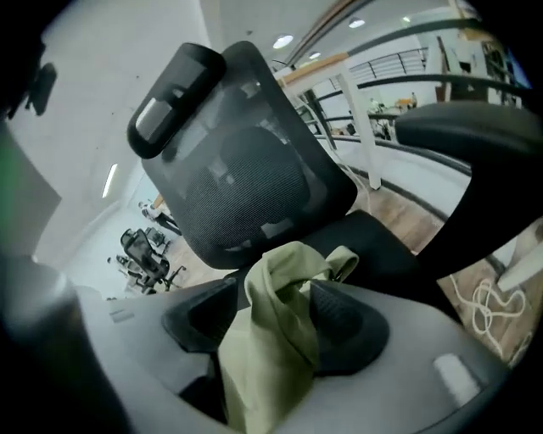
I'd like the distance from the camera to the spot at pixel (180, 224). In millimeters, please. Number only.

343

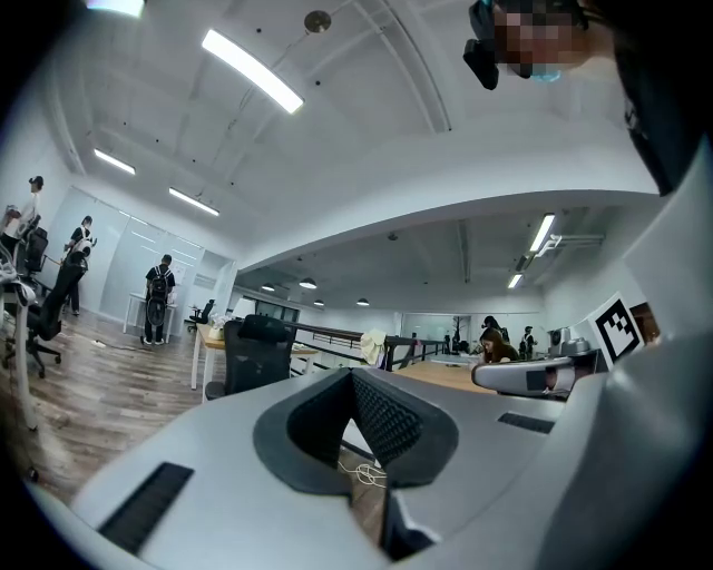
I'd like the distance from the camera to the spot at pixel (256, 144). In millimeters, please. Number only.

2207

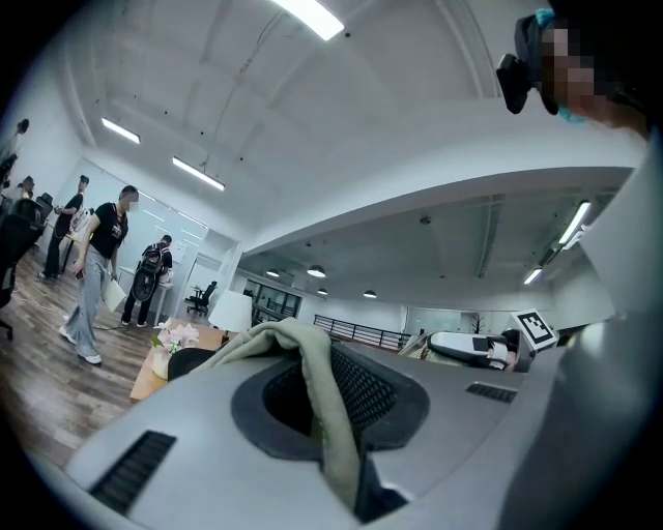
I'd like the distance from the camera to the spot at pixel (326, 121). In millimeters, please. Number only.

1876

